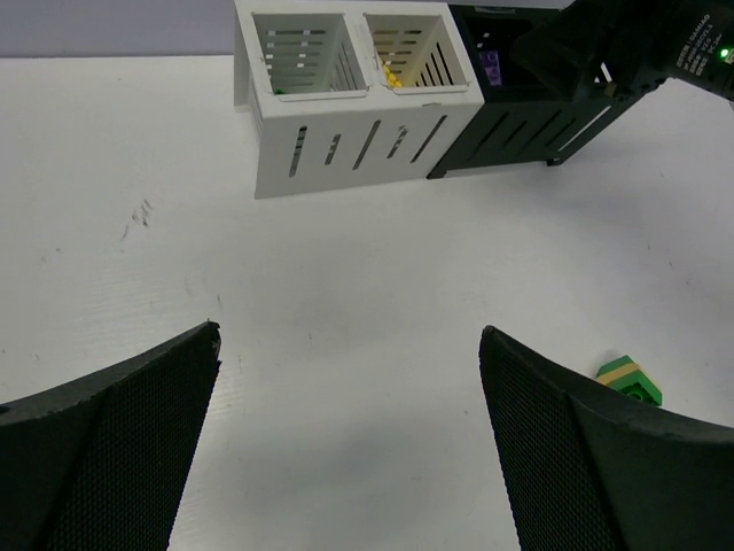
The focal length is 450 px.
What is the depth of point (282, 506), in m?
0.359
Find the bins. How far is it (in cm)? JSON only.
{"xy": [345, 138], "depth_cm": 37.4}
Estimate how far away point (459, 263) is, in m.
0.473
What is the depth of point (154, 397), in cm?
10.4
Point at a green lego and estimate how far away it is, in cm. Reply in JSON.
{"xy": [627, 380], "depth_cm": 42.0}
